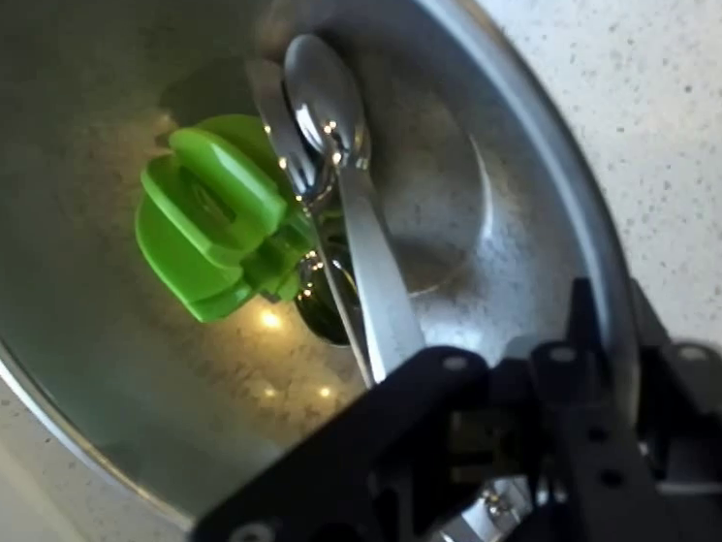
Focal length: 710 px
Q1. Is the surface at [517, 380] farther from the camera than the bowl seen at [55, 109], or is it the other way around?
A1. The bowl seen at [55, 109].

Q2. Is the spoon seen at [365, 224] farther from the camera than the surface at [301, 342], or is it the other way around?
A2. The surface at [301, 342].

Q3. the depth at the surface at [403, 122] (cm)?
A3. 19.9cm.

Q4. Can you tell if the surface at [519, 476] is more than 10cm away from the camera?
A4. Yes.

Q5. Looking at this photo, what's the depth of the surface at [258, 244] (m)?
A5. 0.203m.

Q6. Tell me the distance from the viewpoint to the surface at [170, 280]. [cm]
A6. 20.8cm.

